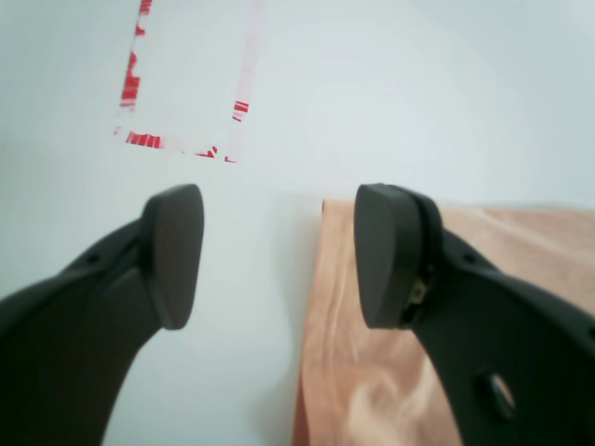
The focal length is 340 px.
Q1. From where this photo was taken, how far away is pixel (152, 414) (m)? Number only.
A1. 0.197

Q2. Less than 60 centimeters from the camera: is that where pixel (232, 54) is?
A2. Yes.

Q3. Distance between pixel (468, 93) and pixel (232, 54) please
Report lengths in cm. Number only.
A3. 18.1

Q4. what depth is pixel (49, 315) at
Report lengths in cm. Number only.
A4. 5.8

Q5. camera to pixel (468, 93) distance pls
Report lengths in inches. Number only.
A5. 10.3

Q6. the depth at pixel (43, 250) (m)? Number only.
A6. 0.206

